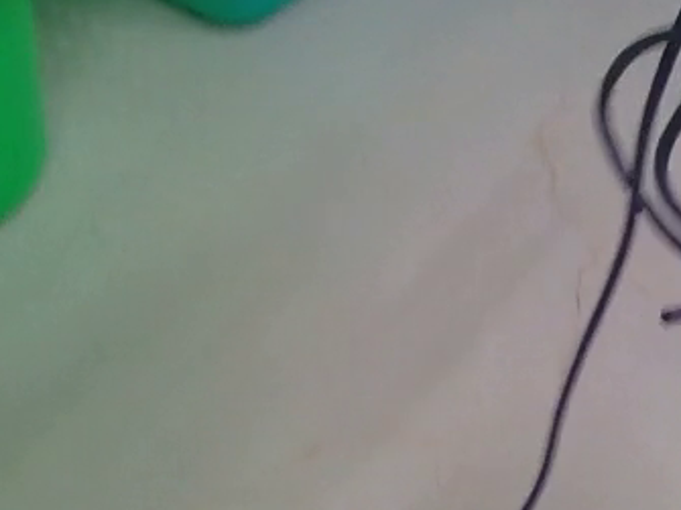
How far off is the point at (679, 397) from whoever took this picture? No need to be exact. Write numbers in words. eighteen centimetres
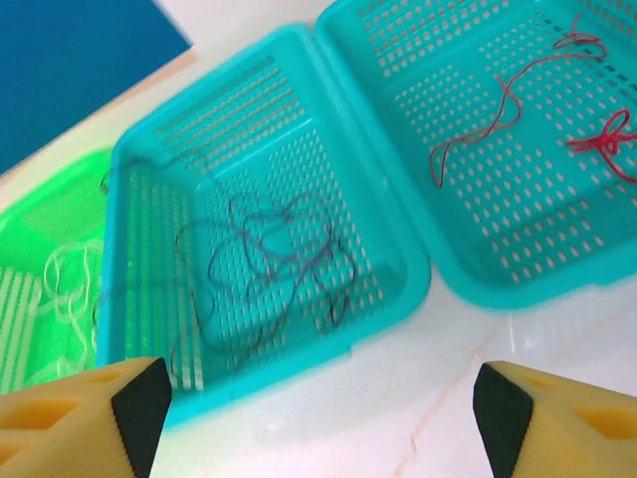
How far off is the point at (152, 217) from whoever took this picture? No need to be exact. Write numbers in words. forty-three centimetres
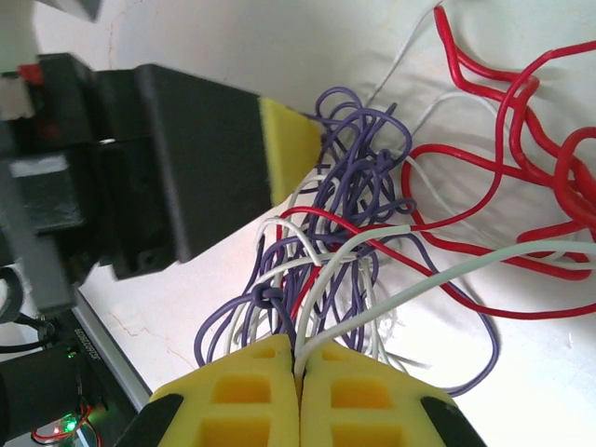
How far off is the point at (528, 170) from whoever took this picture? No need to be exact. Write numbers in words. eleven centimetres
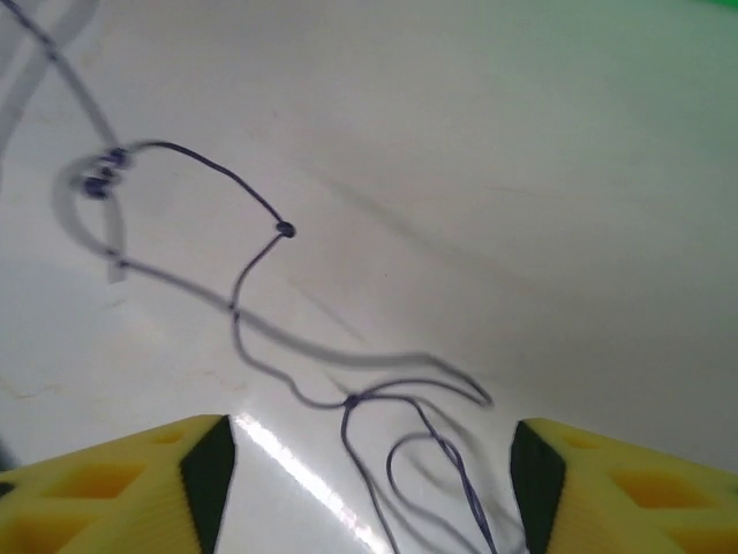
How far off is the point at (191, 495) from whoever took this picture? No need to be exact. Write numbers in words. eight centimetres
